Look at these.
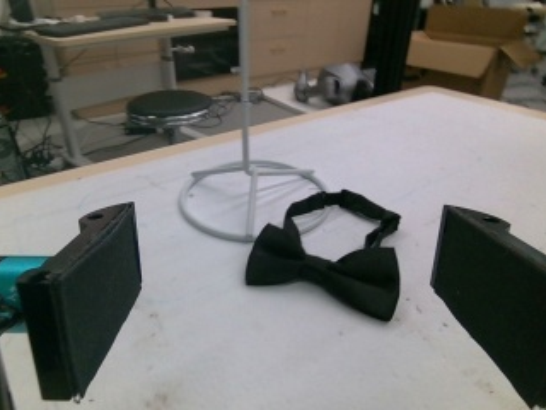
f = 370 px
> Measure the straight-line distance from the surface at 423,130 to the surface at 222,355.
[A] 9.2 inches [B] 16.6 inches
[B]
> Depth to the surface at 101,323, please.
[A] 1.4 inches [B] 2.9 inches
[B]
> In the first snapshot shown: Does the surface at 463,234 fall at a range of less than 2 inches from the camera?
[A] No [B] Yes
[A]
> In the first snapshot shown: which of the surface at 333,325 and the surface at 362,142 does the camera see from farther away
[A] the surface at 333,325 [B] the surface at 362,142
[B]
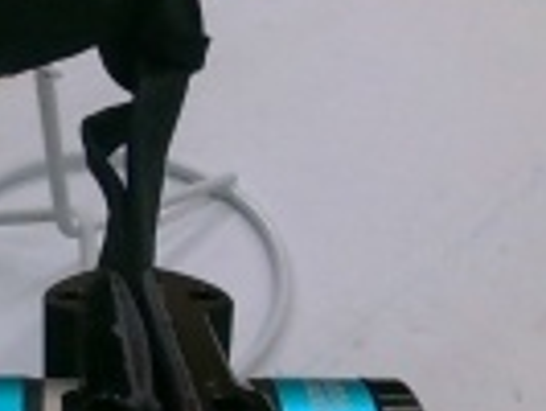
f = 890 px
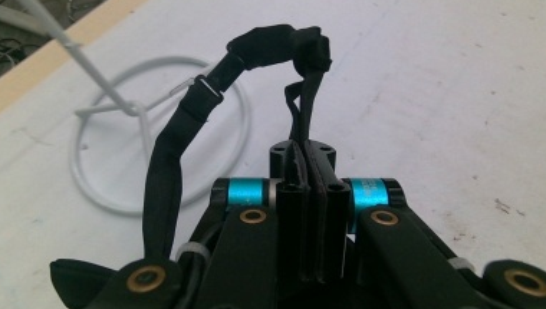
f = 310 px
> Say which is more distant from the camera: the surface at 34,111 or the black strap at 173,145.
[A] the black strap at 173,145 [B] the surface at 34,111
[B]
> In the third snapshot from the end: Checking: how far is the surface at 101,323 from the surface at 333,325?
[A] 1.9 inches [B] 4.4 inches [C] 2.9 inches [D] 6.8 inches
[D]
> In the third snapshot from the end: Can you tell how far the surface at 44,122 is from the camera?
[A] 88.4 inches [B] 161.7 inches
[A]
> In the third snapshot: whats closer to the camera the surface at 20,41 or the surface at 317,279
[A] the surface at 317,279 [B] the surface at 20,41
[A]
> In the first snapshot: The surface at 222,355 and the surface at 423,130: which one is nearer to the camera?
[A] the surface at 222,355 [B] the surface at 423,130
[A]
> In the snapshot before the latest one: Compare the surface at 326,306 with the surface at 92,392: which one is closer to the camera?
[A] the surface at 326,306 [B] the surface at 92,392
[B]
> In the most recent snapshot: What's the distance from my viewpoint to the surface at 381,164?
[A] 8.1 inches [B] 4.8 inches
[A]
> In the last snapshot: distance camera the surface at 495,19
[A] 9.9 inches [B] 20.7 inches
[A]
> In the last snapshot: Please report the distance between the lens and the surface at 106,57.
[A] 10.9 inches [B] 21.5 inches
[A]
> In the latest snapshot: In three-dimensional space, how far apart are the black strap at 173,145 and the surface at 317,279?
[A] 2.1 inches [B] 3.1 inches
[B]
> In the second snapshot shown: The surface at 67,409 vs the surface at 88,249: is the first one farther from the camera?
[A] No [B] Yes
[A]
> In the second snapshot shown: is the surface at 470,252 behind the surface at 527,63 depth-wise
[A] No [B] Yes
[A]
